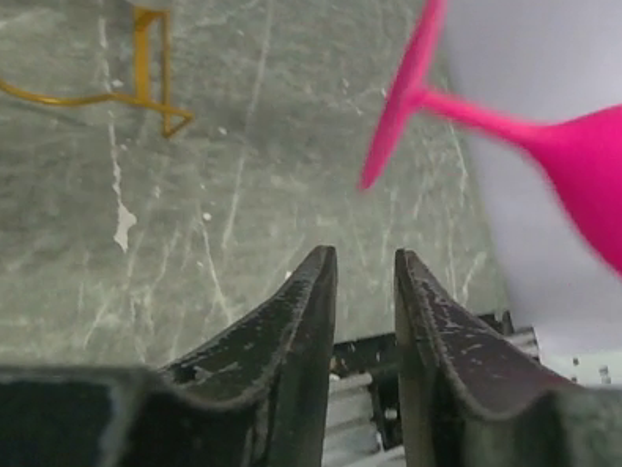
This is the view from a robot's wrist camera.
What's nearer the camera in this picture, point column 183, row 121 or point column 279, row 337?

Between point column 183, row 121 and point column 279, row 337, the one closer to the camera is point column 279, row 337.

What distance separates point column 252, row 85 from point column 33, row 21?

The direct distance between point column 252, row 85 and point column 33, row 21 works out to 22.6 centimetres.

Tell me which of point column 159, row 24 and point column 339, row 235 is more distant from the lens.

Depth comparison of point column 159, row 24 and point column 339, row 235: the farther is point column 339, row 235.

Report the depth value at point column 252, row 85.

Point column 252, row 85 appears at a camera distance of 66.6 centimetres.

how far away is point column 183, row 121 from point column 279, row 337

The distance of point column 279, row 337 from point column 183, row 121 is about 47.4 centimetres.

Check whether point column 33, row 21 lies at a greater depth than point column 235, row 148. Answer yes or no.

no

